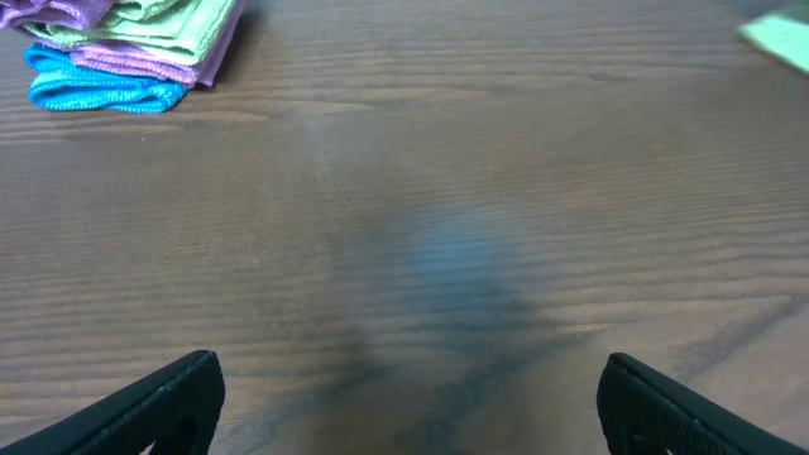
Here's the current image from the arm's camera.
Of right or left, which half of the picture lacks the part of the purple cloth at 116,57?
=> right
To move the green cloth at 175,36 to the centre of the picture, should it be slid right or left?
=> right
